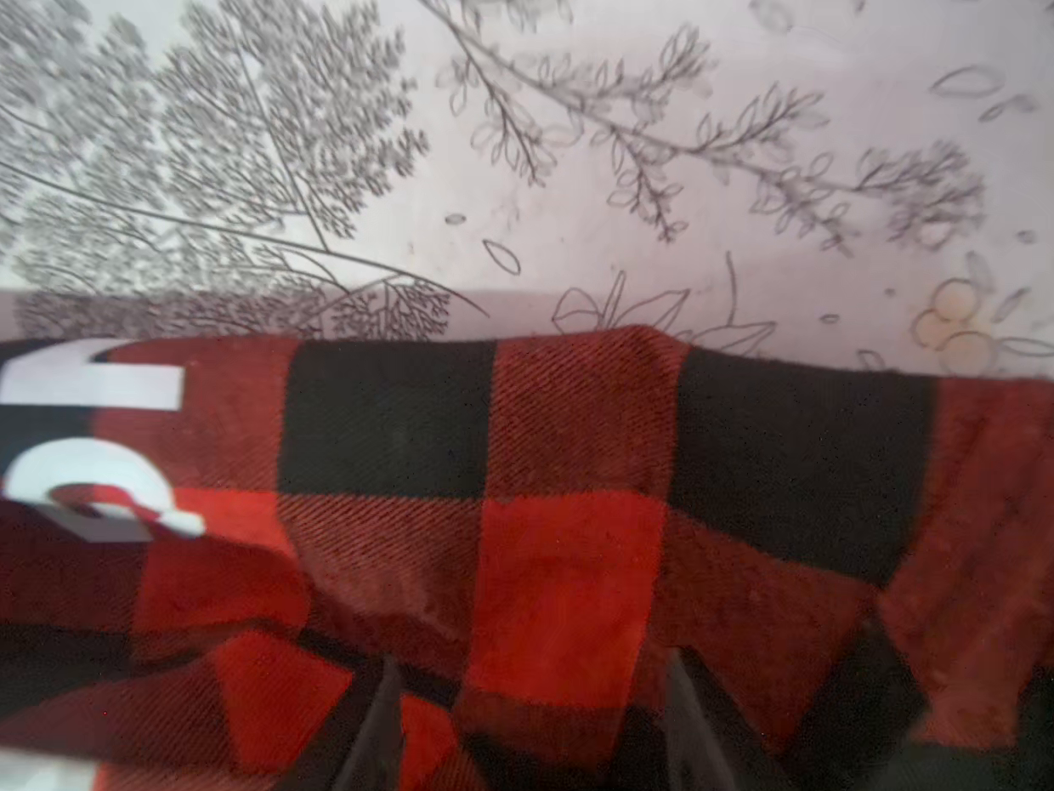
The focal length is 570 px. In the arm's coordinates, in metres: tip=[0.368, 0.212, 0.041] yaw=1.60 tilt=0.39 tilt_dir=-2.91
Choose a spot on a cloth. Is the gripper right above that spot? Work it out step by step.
Cloth: pixel (109, 548)
Where the gripper would land: (532, 641)
Gap right in the picture ≈ -0.088 m
Gap up in the picture ≈ 0.012 m
Picture right, in the arm's axes = (cos(yaw), sin(yaw)) = (cos(1.60), sin(1.60)) = (-0.029, 1.000)
Picture up, in the arm's axes = (-sin(yaw), cos(yaw)) = (-1.000, -0.029)
Move = gap right × picture right + gap up × picture up = -0.088 × (-0.029, 1.000) + 0.012 × (-1.000, -0.029) = (-0.009, -0.088) m
Goal = tip + move = (0.368, 0.212) + (-0.009, -0.088) = (0.359, 0.124) m
Length of the move = √((-0.009)² + (-0.088)²) = 0.088 m
Lined up (within 0.02 m)? 0.088 ≥ 0.02, so no
